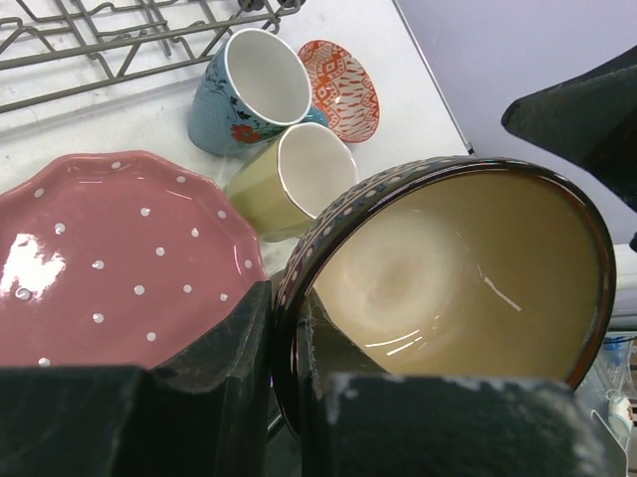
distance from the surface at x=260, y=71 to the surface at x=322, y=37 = 8.8 inches.
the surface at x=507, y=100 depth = 28.1 inches.
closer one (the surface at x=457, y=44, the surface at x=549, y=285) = The surface at x=549, y=285.
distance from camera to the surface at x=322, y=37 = 21.7 inches.
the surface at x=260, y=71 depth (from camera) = 14.5 inches.
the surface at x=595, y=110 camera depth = 8.4 inches.
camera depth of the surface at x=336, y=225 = 4.3 inches.
